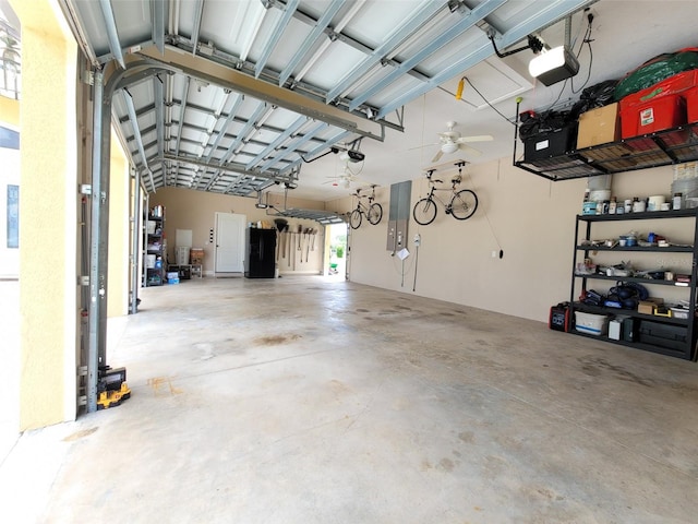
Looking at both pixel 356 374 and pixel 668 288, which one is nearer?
pixel 356 374

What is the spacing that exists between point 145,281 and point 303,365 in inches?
239

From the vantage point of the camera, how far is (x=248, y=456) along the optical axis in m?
1.59

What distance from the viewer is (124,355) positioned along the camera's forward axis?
9.53 ft

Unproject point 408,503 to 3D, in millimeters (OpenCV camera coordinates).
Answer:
(270, 1098, 1331)

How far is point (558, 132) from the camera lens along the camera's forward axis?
3664 mm

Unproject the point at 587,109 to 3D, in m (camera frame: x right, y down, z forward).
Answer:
(2.81, -1.80, 3.46)

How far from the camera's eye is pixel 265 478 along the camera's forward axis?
1.44 m

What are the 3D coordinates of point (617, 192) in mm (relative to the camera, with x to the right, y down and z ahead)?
(4057, -1045, 4418)

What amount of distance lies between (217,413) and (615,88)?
487 centimetres

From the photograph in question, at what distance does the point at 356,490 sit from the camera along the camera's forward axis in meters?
1.39

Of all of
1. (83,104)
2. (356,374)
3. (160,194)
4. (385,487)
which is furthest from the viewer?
(160,194)

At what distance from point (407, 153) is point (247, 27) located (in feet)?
13.1

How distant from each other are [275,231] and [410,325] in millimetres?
6857

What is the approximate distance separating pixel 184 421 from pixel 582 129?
487 cm

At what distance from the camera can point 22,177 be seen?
1.60 meters

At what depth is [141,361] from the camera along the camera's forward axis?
2.77 metres

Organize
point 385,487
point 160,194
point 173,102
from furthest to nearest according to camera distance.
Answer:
point 160,194
point 173,102
point 385,487

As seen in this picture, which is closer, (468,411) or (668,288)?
(468,411)

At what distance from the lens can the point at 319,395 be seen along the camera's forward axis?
2.27 metres

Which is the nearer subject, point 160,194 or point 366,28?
point 366,28

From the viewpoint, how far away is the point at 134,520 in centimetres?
119

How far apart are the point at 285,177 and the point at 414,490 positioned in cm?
635
